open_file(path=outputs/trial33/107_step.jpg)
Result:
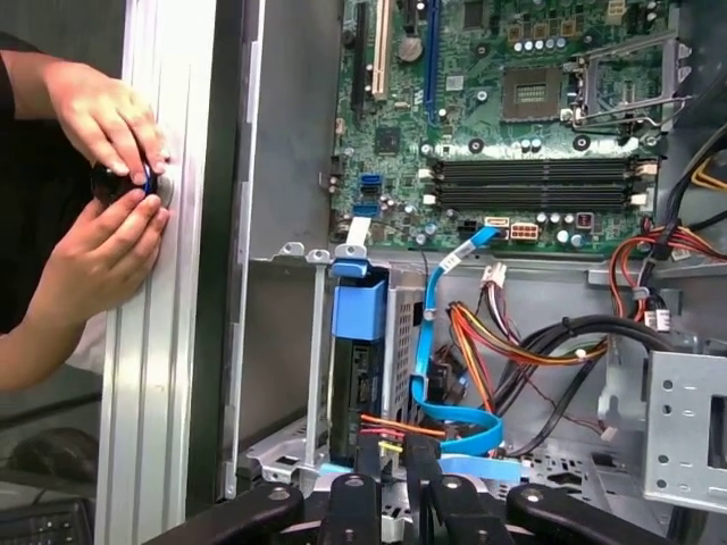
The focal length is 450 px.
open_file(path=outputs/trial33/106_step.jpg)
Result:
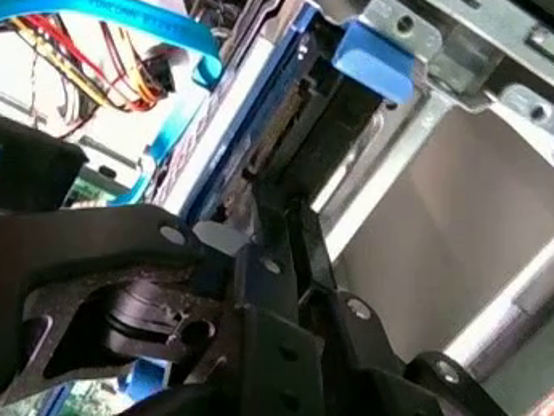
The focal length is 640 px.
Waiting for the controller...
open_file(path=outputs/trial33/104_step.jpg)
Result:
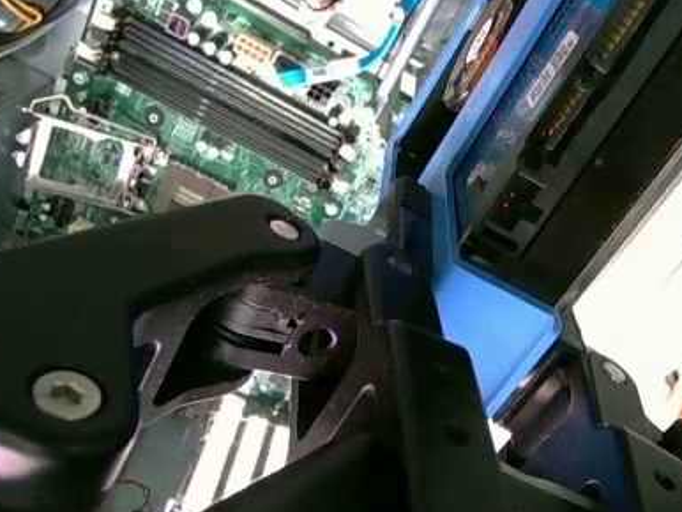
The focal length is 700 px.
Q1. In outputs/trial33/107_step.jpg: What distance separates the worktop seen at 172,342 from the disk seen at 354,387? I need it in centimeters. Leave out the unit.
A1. 30.4

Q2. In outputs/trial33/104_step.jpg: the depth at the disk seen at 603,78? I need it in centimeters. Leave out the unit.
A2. 12.6

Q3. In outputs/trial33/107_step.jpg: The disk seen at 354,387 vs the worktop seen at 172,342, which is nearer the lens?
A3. disk

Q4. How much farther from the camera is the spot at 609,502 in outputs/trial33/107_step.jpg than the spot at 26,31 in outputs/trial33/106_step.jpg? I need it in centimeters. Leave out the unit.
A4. 3.6

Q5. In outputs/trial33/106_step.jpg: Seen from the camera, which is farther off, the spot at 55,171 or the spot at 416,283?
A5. spot at 416,283

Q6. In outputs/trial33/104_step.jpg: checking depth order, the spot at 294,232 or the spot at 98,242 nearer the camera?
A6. spot at 98,242

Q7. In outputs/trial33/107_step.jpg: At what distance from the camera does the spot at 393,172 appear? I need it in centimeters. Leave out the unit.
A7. 37.0

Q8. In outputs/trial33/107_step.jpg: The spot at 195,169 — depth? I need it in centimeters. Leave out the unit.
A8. 46.0

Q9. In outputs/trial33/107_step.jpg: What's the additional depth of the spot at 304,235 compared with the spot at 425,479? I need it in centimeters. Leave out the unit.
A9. 24.0

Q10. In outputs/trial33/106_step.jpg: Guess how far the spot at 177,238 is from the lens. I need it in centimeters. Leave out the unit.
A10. 11.4

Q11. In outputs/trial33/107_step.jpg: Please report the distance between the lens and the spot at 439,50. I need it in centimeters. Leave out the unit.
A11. 35.7

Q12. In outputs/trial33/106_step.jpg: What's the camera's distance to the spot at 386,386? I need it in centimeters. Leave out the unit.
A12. 9.8

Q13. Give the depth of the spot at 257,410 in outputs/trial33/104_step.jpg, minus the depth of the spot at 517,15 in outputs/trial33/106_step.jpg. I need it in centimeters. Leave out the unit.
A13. 38.4

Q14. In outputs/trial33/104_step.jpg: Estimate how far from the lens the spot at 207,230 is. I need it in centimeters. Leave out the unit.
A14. 10.2

